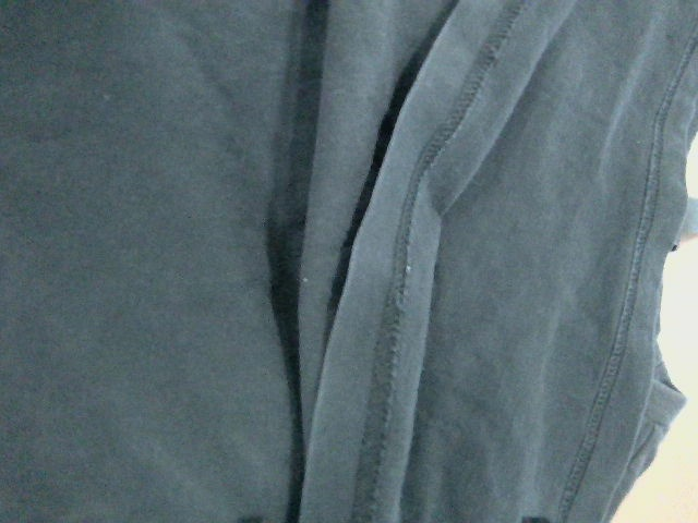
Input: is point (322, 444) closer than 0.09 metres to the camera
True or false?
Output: false
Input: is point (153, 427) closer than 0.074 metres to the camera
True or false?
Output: false
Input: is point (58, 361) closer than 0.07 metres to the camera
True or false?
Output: false
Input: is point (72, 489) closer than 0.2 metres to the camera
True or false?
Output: true
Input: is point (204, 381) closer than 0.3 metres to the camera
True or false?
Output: true
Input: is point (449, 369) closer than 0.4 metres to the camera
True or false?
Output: true
